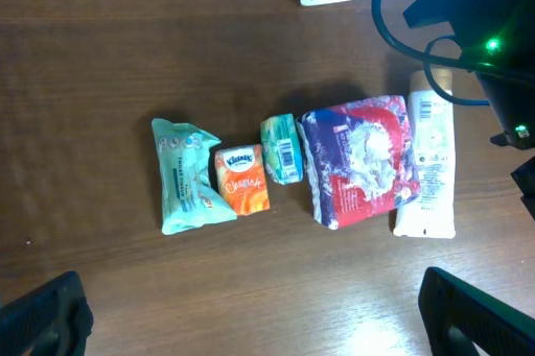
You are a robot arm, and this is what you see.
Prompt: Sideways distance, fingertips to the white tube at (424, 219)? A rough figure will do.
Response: right: 22 cm

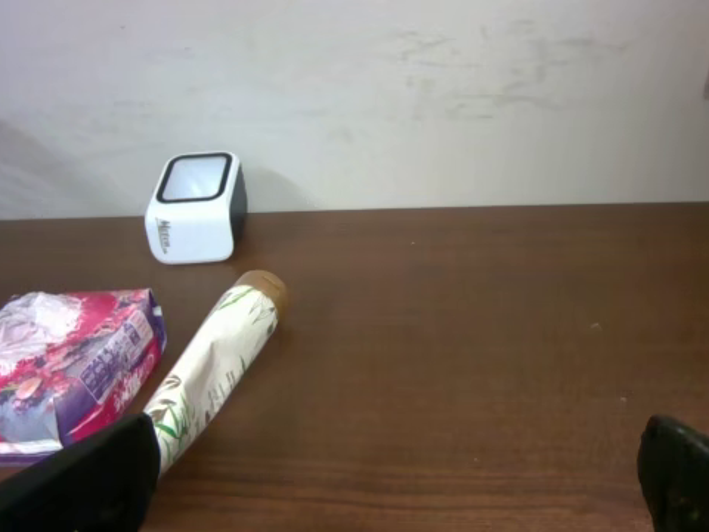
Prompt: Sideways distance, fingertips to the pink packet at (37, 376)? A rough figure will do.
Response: left: 21 cm

